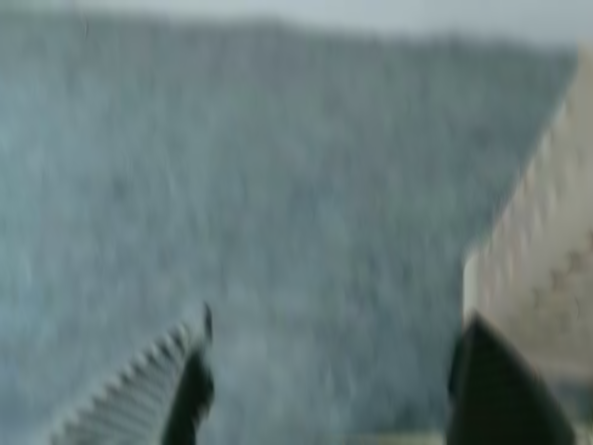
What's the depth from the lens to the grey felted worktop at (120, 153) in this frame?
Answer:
35.2 cm
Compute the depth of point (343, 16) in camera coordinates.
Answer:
44.3 cm
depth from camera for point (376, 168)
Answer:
35.0 cm
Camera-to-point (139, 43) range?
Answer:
42.4 cm
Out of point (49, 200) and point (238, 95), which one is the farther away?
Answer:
point (238, 95)
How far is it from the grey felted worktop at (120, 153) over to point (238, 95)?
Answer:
9.3 cm
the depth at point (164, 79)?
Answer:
39.8 cm
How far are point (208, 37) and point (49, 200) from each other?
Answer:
18.5 cm
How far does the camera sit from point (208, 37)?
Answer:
43.0 cm
